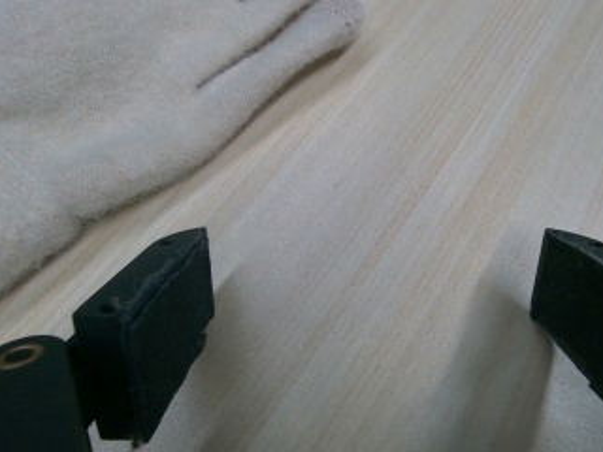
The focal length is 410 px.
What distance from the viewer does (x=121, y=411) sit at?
0.215 feet

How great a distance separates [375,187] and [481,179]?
32mm

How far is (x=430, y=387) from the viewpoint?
0.302ft

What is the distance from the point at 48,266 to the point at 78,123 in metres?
0.048

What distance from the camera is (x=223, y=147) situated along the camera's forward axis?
5.07 inches

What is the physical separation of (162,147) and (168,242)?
5.3 cm

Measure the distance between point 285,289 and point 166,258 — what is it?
0.036 meters

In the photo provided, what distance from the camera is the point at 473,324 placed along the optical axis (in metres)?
0.098

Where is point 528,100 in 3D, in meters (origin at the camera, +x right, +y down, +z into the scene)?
(0.076, -0.042, 0.131)

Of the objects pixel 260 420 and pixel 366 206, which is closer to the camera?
pixel 260 420

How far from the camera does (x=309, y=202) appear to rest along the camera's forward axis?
0.118 metres

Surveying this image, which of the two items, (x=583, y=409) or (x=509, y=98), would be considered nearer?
(x=583, y=409)

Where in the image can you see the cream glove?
[80,113]

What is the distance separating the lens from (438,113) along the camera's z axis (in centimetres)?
13.0

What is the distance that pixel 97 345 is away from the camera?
64 millimetres

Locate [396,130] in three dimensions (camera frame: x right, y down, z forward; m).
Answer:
(0.030, -0.030, 0.128)

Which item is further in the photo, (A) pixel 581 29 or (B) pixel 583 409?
(A) pixel 581 29

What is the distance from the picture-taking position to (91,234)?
118mm
